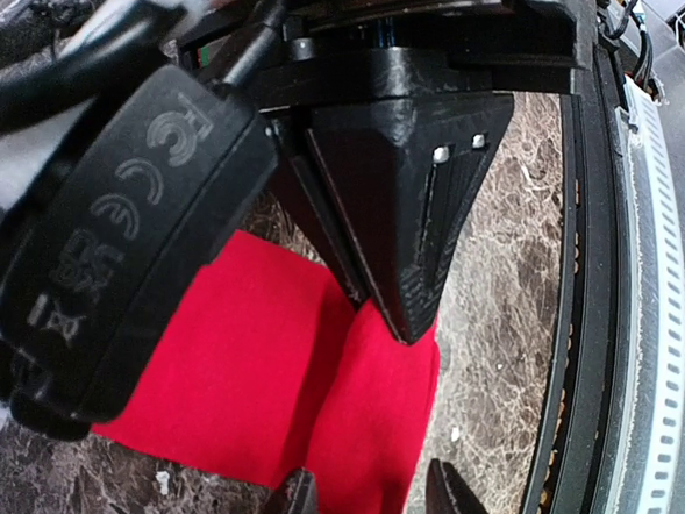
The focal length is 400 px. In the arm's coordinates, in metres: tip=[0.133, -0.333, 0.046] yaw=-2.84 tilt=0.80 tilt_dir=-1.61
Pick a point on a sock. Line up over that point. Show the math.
Sock: pixel (268, 362)
Where the gripper would land: (354, 470)
Gap right in the picture ~ -0.022 m
Gap up in the picture ~ 0.032 m
Picture right, in the arm's axes = (cos(yaw), sin(yaw)) = (cos(-2.84), sin(-2.84)) = (-0.955, -0.297)
Picture up, in the arm's axes = (-sin(yaw), cos(yaw)) = (0.297, -0.955)
Move = gap right * picture right + gap up * picture up = -0.022 * (-0.955, -0.297) + 0.032 * (0.297, -0.955) = (0.031, -0.024) m
New position = tip + move = (0.133, -0.333) + (0.031, -0.024) = (0.164, -0.357) m
Distance to move = sqrt(0.031**2 + (-0.024)**2) = 0.039 m
Lined up before the move (within 0.02 m)? 0.039 >= 0.02, so no
